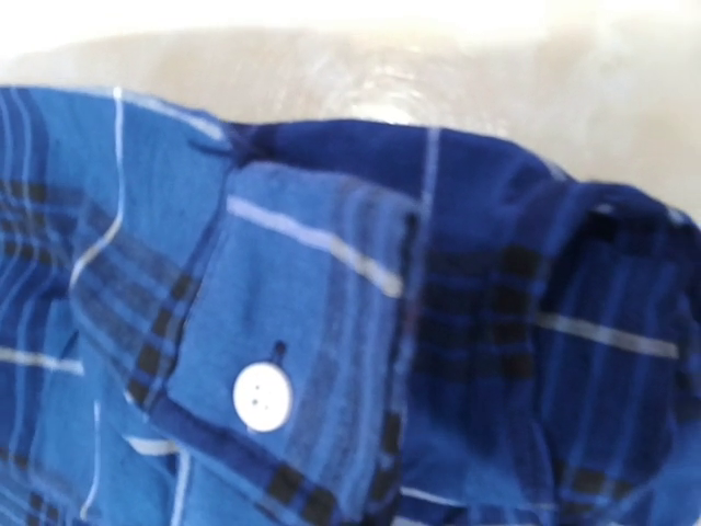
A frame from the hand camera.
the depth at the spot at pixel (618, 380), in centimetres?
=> I'd say 12.2 cm.
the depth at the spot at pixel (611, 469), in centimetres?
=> I'd say 12.4 cm.
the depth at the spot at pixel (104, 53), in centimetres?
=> I'd say 19.3 cm.
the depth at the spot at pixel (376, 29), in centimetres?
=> I'd say 15.9 cm.
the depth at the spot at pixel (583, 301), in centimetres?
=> I'd say 12.6 cm.
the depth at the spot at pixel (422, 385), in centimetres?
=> I'd say 13.9 cm.
